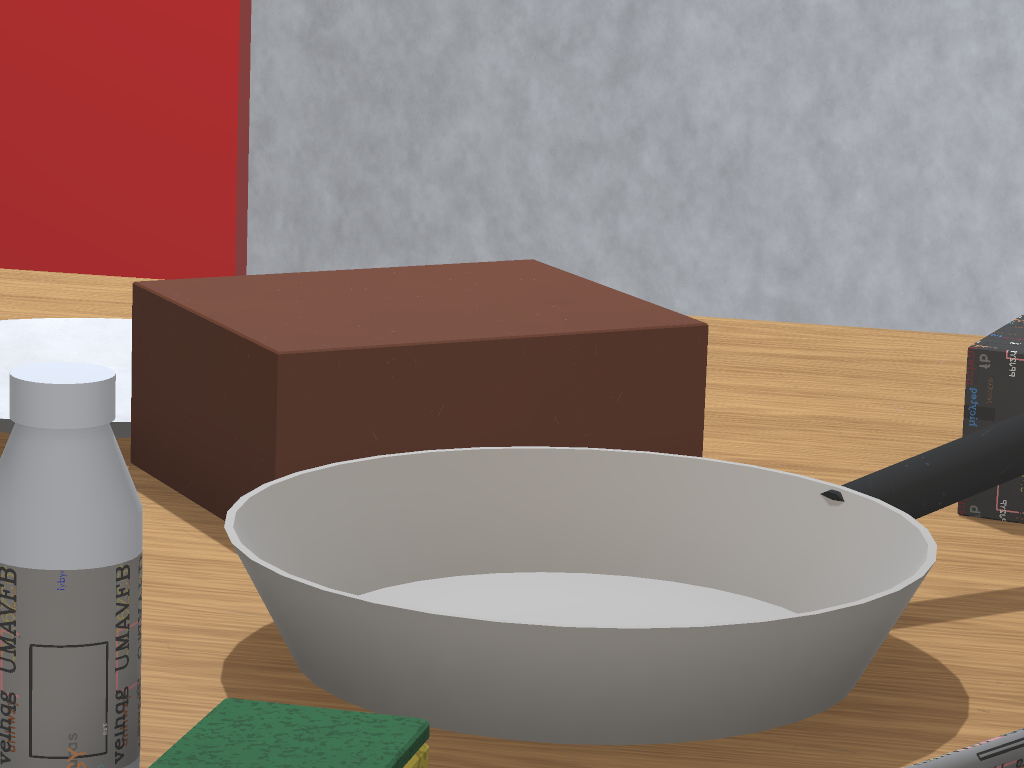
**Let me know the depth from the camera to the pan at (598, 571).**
Approximately 4.1ft

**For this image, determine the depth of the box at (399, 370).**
Approximately 4.2ft

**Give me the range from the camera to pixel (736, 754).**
Approximately 3.5ft

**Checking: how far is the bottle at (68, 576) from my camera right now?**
Approximately 3.1ft

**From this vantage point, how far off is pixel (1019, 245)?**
Approximately 14.5ft

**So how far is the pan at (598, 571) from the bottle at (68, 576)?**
Approximately 1.1ft

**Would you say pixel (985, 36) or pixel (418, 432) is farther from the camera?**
Pixel (985, 36)

